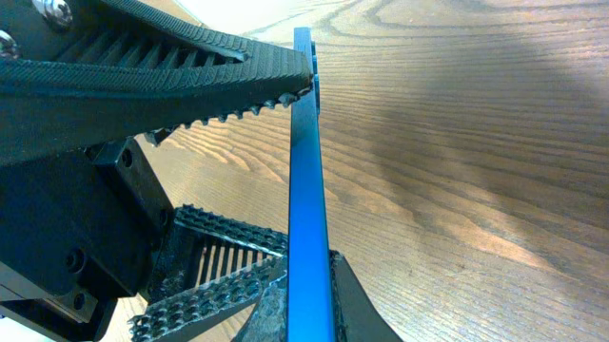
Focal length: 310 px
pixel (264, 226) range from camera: 36.2 cm.
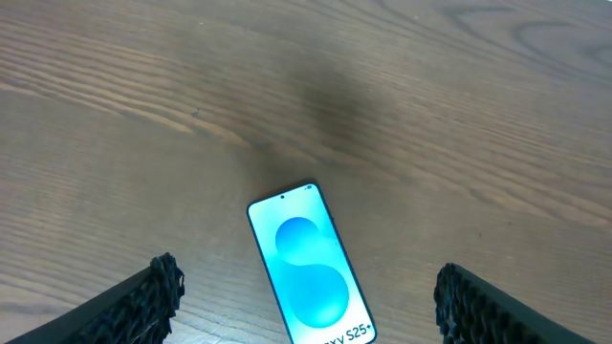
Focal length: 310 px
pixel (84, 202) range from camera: 28.9 cm.
